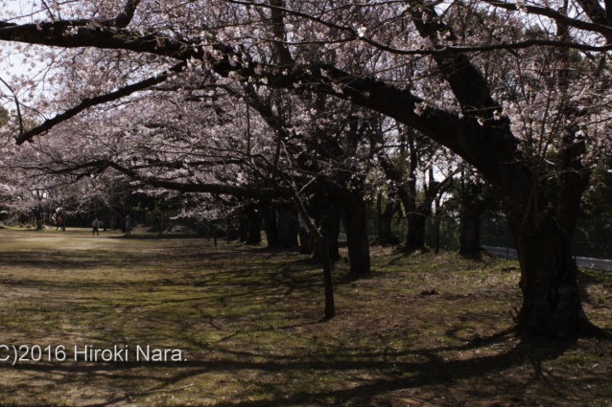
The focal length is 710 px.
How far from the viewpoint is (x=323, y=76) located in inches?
307

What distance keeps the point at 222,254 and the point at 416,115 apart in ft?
63.1

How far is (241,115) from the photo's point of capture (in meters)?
13.6

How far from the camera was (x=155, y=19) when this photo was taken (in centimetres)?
826

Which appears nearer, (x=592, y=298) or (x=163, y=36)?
(x=163, y=36)

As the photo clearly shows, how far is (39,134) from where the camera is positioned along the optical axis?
28.7ft

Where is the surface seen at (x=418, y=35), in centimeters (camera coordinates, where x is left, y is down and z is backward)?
(-137, -205, -872)

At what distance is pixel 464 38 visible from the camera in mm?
7784

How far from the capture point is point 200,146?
12.5 m

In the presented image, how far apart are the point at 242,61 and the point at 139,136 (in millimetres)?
8260

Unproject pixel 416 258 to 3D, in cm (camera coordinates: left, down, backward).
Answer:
(-322, 159, -2128)

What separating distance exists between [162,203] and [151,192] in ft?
62.3

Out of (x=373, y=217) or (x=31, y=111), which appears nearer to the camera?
(x=31, y=111)

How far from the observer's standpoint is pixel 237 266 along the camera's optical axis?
20.1 meters

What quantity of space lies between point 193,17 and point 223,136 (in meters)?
6.22

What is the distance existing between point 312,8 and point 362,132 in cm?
890

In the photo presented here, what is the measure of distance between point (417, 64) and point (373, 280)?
6.07m

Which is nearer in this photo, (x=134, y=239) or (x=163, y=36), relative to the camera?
(x=163, y=36)

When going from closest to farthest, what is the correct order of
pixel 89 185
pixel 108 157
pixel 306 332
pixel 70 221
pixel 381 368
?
pixel 381 368
pixel 306 332
pixel 108 157
pixel 89 185
pixel 70 221

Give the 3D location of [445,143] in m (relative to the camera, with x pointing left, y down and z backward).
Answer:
(-1.56, -0.68, -8.10)

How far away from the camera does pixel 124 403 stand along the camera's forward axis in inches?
211

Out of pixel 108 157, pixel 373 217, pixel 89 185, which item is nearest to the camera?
pixel 108 157

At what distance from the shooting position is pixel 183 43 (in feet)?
22.6
